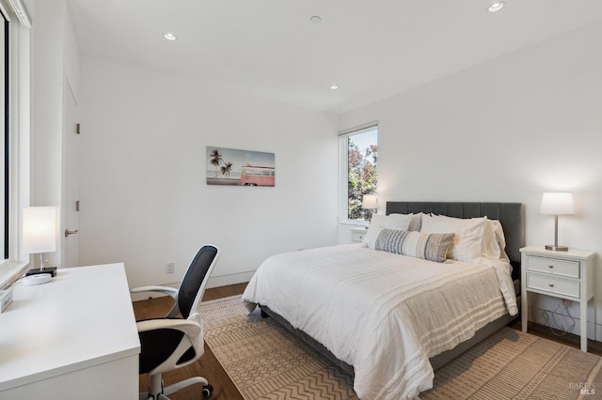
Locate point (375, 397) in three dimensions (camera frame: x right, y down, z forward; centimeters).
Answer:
(40, 106, 153)

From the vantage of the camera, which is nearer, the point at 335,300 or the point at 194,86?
the point at 335,300

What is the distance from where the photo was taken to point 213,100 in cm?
381

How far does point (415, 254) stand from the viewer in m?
2.76

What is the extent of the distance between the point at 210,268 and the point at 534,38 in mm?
3481

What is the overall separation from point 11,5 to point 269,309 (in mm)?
2797

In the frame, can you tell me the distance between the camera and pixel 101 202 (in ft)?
10.2

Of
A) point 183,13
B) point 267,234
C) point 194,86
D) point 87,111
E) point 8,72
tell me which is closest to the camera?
point 8,72

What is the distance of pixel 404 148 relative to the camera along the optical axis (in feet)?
12.9

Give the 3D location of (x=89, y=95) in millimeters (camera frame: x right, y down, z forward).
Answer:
(-2263, -1124, 3055)

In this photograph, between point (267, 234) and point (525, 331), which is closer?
point (525, 331)

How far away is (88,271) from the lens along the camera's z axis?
1.88m

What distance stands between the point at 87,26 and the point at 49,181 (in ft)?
4.89

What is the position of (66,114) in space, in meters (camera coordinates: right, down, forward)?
(-1.87, -0.69, 2.27)

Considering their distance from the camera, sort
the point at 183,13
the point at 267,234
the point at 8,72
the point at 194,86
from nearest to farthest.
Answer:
the point at 8,72 → the point at 183,13 → the point at 194,86 → the point at 267,234

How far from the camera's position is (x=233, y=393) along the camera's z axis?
1.80 meters

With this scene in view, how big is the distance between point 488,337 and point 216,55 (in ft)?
12.2

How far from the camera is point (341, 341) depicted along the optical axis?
5.84ft

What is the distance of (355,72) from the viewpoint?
3.41 m

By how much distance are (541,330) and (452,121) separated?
2320 millimetres

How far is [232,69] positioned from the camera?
11.0ft

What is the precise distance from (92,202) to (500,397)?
3894 millimetres

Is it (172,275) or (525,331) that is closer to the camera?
(525,331)
